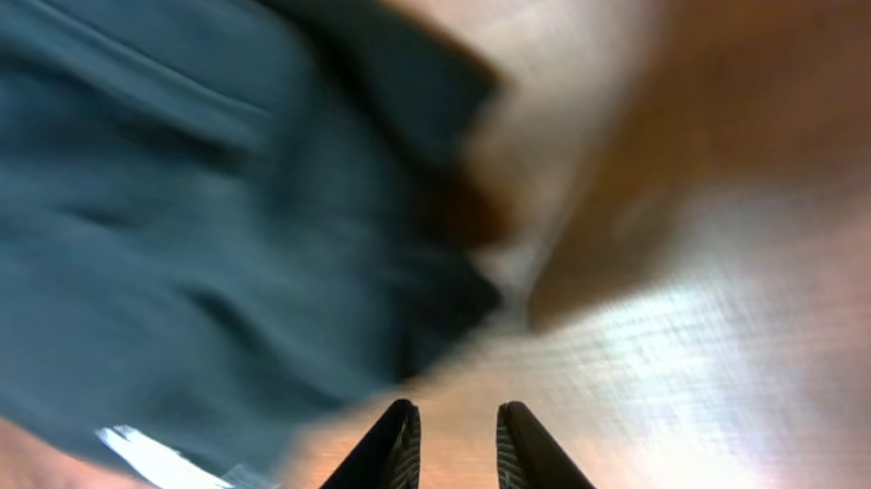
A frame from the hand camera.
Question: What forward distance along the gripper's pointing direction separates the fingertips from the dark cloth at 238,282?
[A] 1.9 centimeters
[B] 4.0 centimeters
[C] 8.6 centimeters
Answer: B

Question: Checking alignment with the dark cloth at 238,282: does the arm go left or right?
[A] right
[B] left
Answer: B

